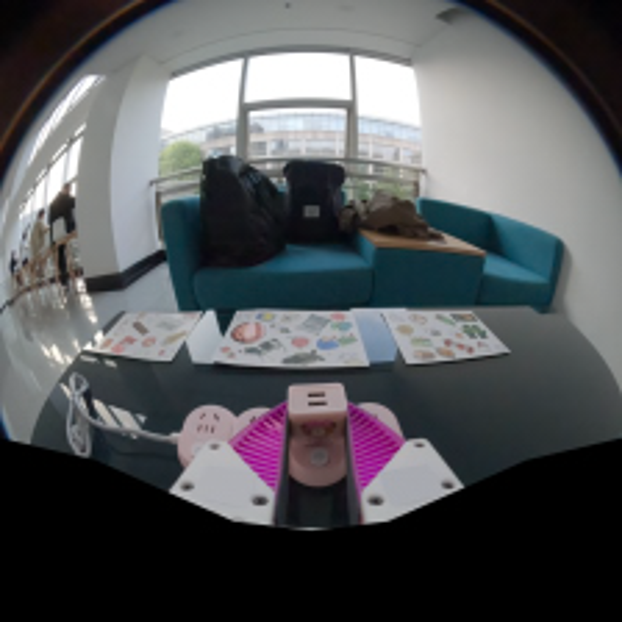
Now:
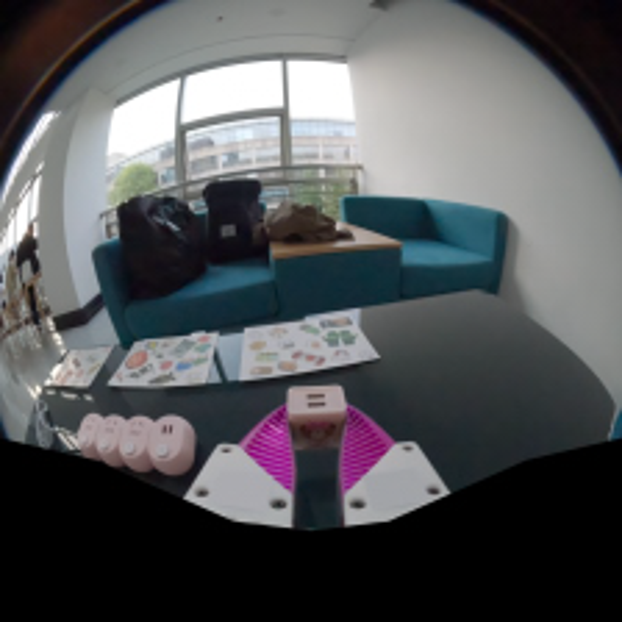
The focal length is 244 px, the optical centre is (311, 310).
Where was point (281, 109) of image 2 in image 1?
[349, 103]
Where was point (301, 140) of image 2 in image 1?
[367, 136]
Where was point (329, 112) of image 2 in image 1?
[395, 113]
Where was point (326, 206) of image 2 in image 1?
hidden
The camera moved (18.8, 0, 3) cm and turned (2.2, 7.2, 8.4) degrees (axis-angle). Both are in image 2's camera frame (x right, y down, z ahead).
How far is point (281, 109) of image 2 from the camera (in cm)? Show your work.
Match in image 1: (349, 103)
Lens distortion: too large to triangulate
Estimated depth ≈ 223.8 cm
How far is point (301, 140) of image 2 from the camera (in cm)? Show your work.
Match in image 1: (367, 136)
Lens distortion: too large to triangulate
Estimated depth ≈ 246.0 cm
